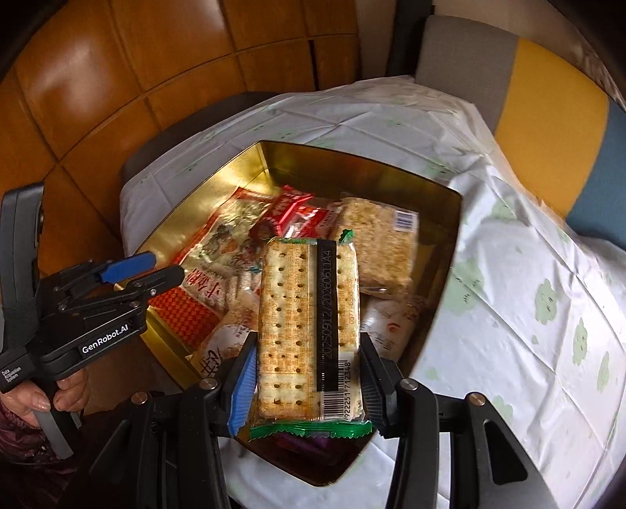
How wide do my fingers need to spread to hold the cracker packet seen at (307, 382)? About 4.5 centimetres.
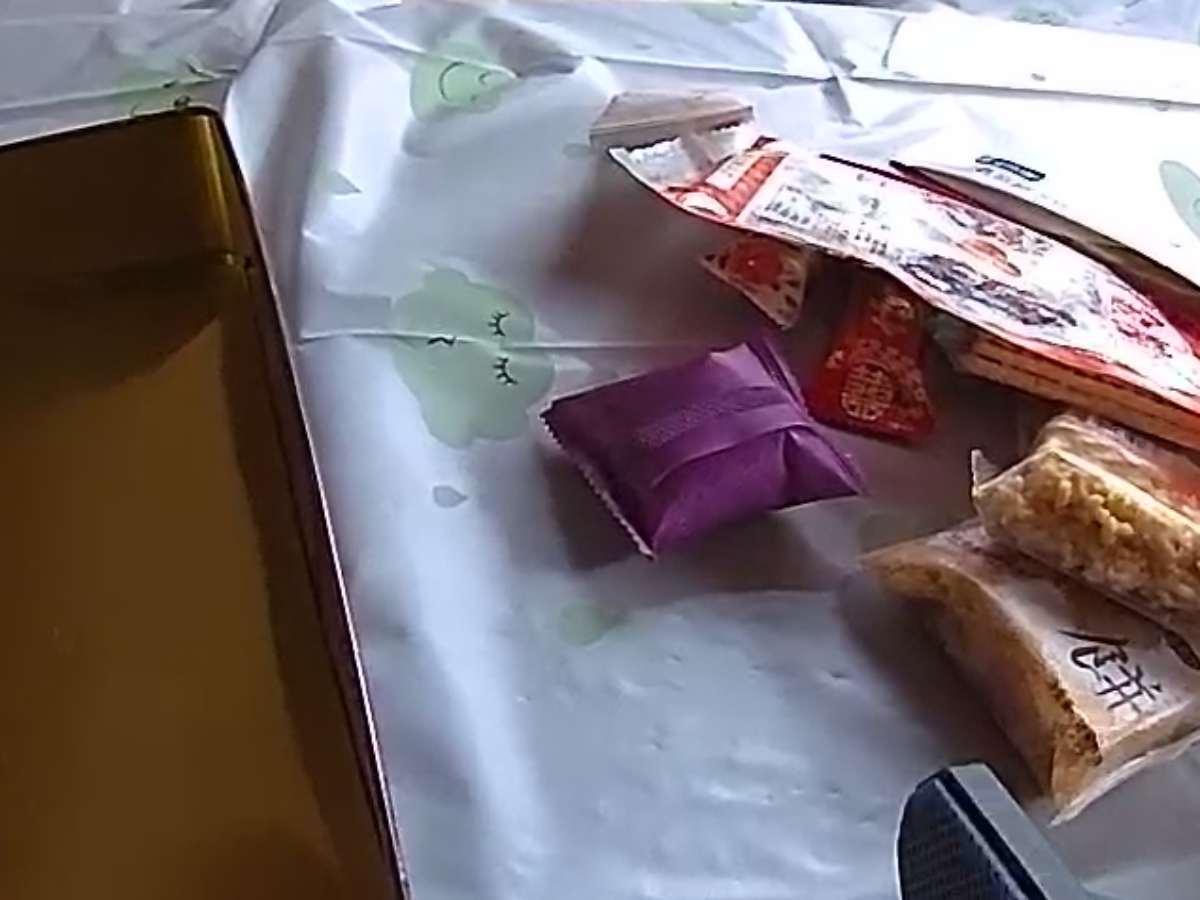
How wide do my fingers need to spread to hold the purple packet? About 5.4 centimetres.
